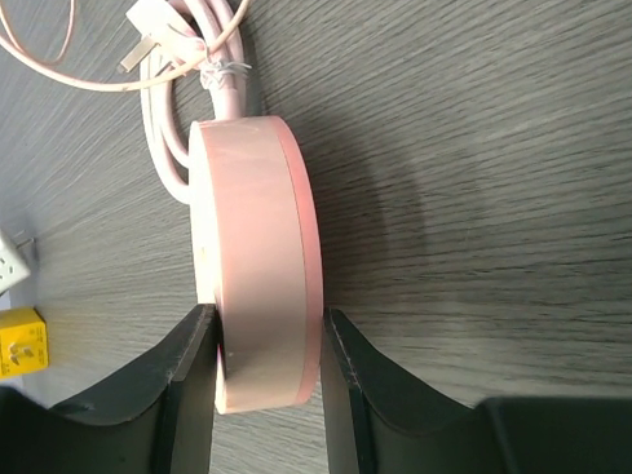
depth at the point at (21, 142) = 53 centimetres
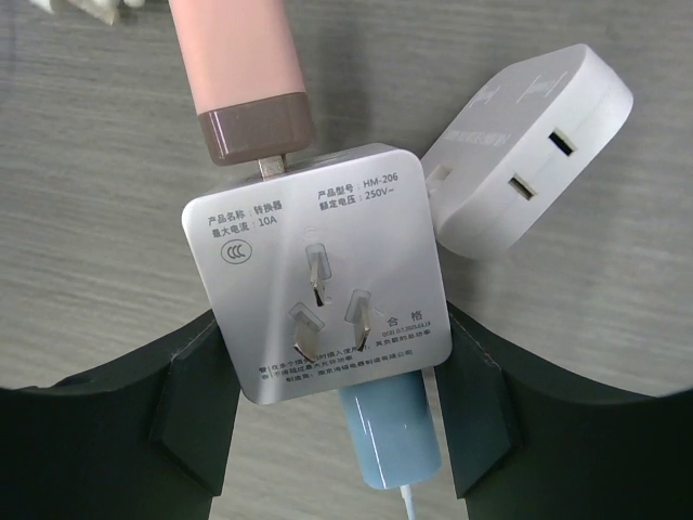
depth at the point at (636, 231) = 15 centimetres
